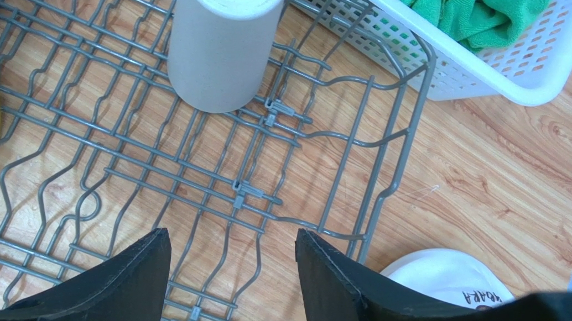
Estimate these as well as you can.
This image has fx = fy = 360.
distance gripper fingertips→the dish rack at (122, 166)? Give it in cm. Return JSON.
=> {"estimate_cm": 19.8}
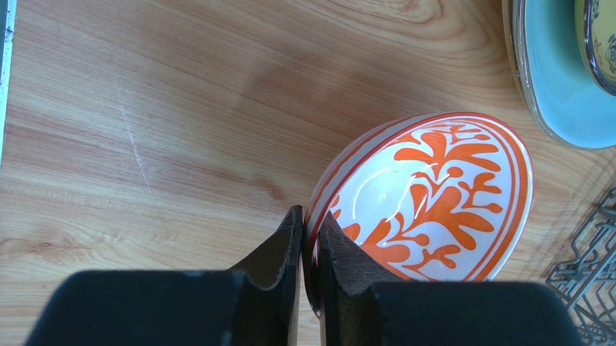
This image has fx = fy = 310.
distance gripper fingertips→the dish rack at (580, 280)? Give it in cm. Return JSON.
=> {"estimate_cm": 33.6}
